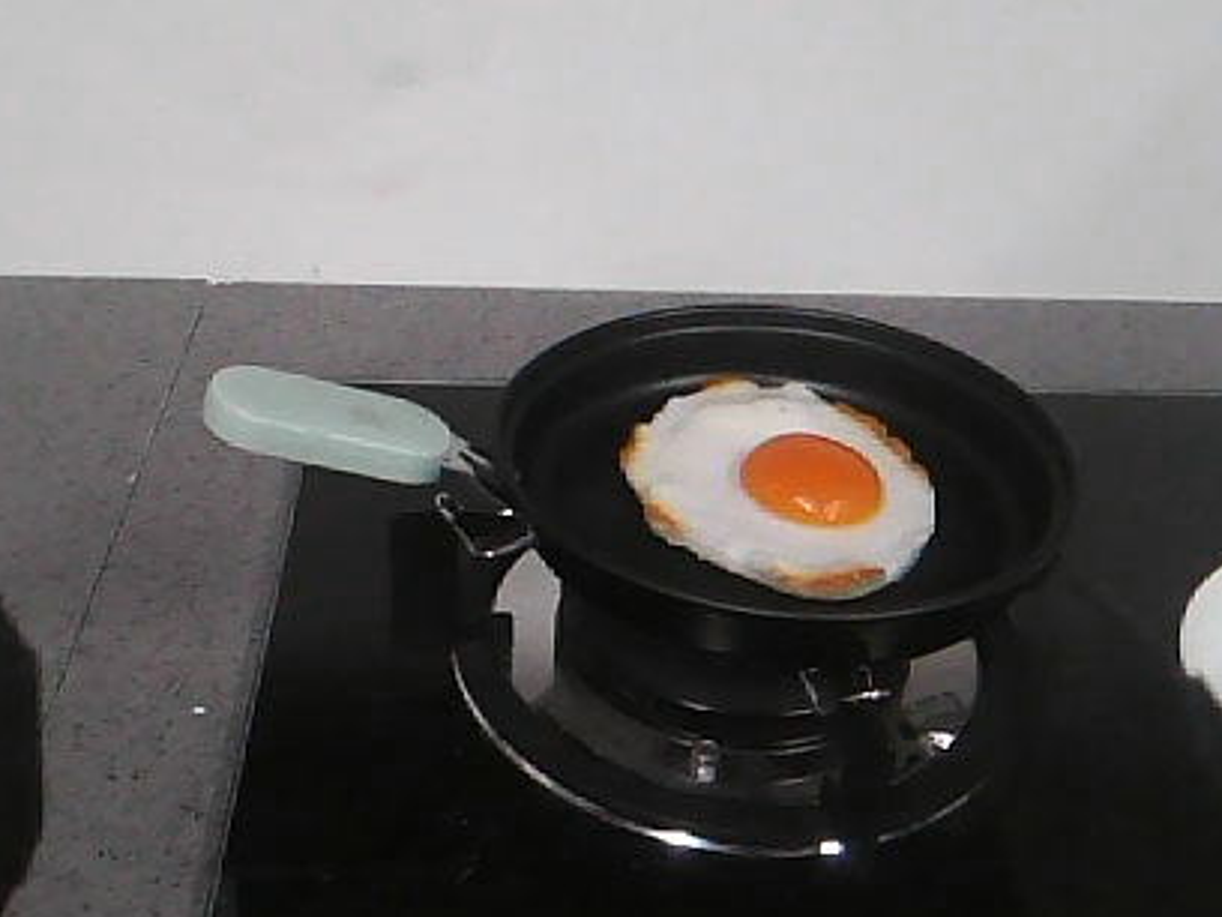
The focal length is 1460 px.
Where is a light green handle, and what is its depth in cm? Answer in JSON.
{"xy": [286, 415], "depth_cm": 37.4}
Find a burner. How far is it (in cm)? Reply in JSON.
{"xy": [678, 744], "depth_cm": 41.8}
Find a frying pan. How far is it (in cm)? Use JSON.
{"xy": [992, 451], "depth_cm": 44.7}
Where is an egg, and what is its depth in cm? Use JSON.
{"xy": [780, 483], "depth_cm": 42.0}
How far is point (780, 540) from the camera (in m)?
0.402
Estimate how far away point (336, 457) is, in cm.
37.6
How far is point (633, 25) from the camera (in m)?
0.641
